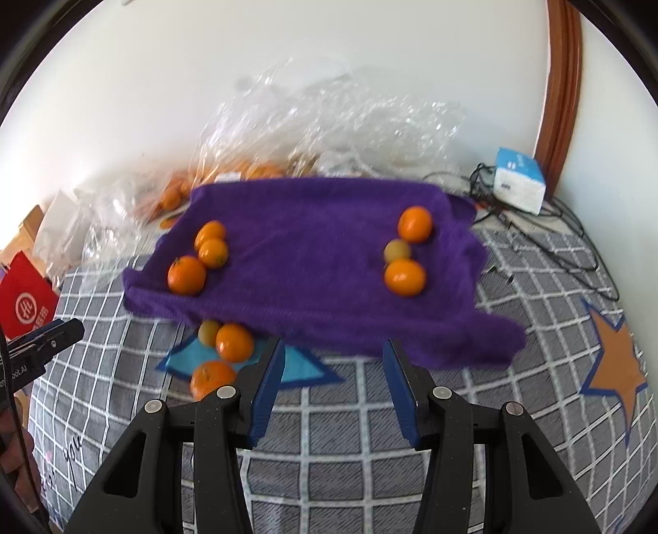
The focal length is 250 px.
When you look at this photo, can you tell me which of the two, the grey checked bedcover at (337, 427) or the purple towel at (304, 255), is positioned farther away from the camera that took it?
I think the purple towel.
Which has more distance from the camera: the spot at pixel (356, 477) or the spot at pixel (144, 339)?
It's the spot at pixel (144, 339).
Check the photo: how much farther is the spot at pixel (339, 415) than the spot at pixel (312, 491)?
About 3.9 centimetres further away.
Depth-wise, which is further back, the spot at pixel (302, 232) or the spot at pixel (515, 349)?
The spot at pixel (302, 232) is deeper.
